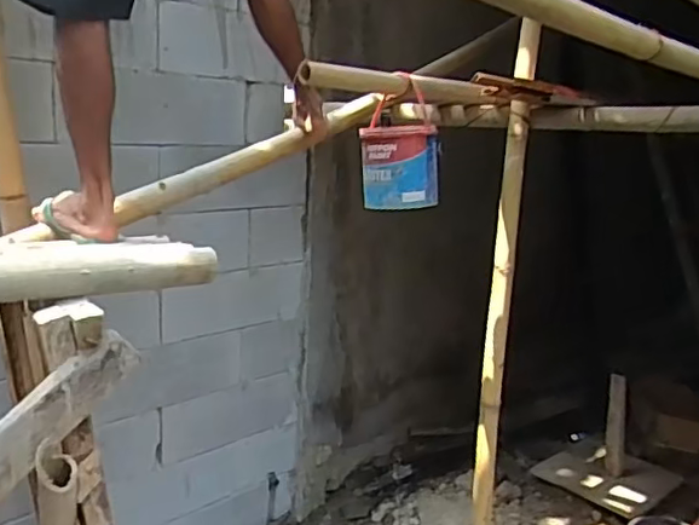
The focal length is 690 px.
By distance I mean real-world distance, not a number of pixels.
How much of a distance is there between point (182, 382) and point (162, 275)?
120.9 cm

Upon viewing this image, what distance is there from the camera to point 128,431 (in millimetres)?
2170

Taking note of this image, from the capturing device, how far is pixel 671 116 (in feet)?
5.522

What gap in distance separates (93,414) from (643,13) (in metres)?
1.406

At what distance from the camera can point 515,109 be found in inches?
74.91

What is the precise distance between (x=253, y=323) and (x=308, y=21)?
1.048 meters

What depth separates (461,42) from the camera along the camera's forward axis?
8.079 feet

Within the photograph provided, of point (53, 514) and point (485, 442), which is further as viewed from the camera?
point (485, 442)

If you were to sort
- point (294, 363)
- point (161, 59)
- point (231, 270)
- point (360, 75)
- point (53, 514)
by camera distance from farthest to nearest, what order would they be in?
point (294, 363), point (231, 270), point (161, 59), point (360, 75), point (53, 514)

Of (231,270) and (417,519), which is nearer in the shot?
(231,270)

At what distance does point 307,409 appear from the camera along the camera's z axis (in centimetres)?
273.6

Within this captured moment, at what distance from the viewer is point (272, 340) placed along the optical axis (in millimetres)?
2513

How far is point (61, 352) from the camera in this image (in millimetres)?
1020

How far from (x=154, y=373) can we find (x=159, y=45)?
3.281ft

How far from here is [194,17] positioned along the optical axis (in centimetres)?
201.8

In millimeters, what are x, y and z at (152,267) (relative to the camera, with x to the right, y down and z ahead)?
(-326, 9, 1153)

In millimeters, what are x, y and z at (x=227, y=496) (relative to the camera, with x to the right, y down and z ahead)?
(-445, 856, 2540)

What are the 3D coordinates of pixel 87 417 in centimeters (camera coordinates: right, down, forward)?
(-39.9, 23.7, 105.8)

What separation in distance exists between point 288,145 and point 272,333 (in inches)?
35.94

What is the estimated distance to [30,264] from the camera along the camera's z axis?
1063 mm

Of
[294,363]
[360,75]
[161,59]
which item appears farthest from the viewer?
[294,363]

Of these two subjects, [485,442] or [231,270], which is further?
[231,270]

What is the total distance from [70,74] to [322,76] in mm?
535
